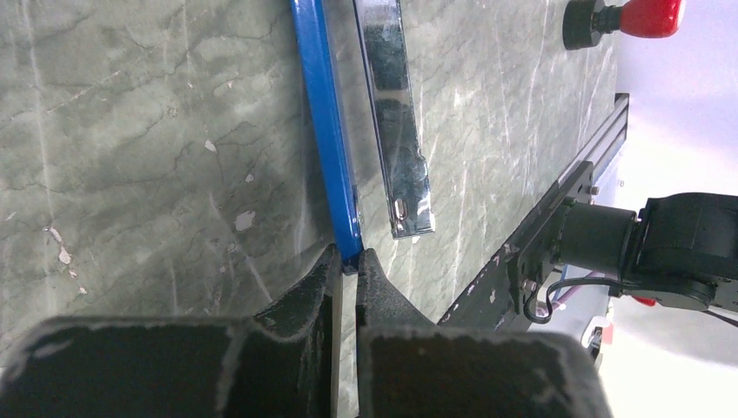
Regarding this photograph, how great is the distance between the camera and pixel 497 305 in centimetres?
31.5

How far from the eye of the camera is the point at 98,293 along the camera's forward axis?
10.6 centimetres

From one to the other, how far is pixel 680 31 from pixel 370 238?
525 millimetres

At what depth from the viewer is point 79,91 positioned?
0.311ft

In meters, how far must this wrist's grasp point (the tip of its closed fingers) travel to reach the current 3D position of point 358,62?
0.082

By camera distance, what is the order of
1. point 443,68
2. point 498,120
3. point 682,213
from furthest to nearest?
point 682,213 > point 498,120 > point 443,68

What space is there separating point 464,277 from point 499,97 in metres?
0.127

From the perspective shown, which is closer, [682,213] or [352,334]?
[352,334]

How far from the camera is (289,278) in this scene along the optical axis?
15.4 centimetres

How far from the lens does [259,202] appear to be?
13.8cm

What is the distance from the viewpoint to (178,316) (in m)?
0.124

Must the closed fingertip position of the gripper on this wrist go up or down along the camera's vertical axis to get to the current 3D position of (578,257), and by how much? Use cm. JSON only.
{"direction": "down", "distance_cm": 2.5}

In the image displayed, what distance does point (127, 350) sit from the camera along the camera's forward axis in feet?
0.107

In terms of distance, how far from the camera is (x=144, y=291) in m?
0.114

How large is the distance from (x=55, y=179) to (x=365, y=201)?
11.4cm

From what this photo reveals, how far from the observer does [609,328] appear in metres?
0.604

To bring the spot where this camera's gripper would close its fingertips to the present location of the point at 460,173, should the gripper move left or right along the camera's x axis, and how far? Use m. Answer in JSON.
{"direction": "right", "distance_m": 0.064}

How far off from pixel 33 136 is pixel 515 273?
1.015 ft

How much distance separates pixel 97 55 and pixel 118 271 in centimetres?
5.9

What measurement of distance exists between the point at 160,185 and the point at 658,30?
349 millimetres

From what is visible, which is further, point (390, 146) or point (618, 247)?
point (618, 247)

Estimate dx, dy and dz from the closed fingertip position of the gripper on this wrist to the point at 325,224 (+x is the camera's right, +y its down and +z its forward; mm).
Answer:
(-12, -12, 13)

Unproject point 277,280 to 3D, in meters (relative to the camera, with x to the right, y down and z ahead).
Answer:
(-0.036, 0.028, 0.150)

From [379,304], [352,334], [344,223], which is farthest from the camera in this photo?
[344,223]

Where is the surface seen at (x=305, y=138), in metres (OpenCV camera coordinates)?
(-0.024, -0.028, 0.147)

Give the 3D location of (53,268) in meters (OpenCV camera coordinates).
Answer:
(-0.082, 0.015, 0.097)
